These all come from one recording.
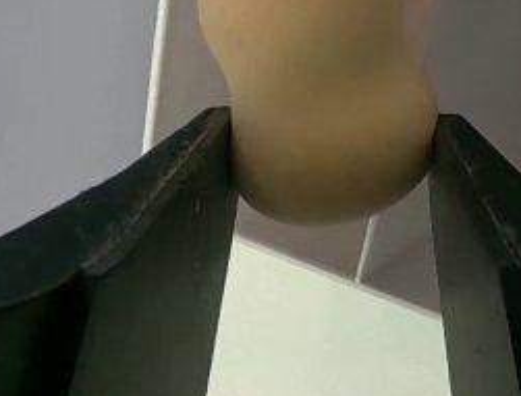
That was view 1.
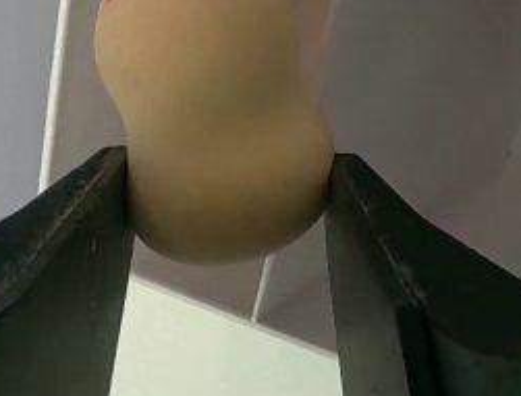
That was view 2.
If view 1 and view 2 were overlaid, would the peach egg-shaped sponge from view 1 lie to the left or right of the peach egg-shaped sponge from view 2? right
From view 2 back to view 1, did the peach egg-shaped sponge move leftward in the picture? no
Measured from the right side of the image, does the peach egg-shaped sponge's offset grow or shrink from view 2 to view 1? shrink
